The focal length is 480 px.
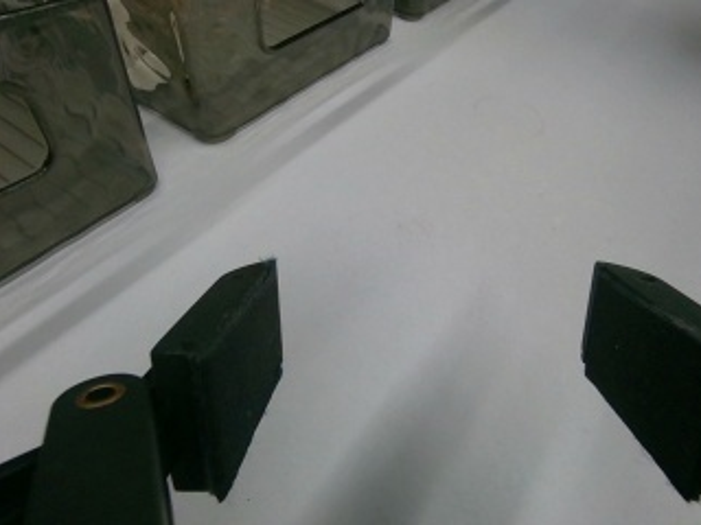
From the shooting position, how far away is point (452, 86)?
0.27m

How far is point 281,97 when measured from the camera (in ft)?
0.79

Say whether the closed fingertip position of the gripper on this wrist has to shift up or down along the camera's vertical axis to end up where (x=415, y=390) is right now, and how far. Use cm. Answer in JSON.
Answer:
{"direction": "down", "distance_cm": 3.5}

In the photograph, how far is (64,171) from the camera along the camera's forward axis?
165 mm

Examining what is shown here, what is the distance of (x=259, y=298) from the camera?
8.8 cm

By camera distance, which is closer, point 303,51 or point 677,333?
point 677,333

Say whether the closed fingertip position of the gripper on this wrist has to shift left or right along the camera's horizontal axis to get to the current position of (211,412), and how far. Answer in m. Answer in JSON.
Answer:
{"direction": "left", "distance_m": 0.039}

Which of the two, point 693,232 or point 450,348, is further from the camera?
point 693,232

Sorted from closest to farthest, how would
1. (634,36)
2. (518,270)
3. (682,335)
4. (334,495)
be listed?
1. (682,335)
2. (334,495)
3. (518,270)
4. (634,36)

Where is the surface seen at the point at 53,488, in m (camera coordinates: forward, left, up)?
(0.052, 0.031, -0.024)

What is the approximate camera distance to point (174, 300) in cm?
17.2

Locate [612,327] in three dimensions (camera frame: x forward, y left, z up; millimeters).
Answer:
(85, -49, -12)

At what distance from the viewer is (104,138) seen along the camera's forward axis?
0.557ft

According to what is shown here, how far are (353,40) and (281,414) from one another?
8.12 inches

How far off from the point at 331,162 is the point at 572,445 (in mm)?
152

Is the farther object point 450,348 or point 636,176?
point 636,176

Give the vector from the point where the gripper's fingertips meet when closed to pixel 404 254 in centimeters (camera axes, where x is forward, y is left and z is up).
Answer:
(7.9, -0.2, 1.1)

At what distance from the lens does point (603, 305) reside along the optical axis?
8.8cm

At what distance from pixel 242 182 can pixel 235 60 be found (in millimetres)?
51

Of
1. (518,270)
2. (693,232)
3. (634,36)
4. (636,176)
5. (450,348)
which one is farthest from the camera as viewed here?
(634,36)

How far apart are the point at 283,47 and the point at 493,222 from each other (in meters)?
0.12

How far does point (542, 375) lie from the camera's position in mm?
162

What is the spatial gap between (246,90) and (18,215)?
10.4 cm

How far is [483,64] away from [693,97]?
14.1 cm

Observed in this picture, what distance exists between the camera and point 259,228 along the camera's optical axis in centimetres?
19.5

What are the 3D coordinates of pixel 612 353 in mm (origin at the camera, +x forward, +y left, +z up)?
(85, -49, -17)

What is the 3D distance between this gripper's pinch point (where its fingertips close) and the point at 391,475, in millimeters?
62
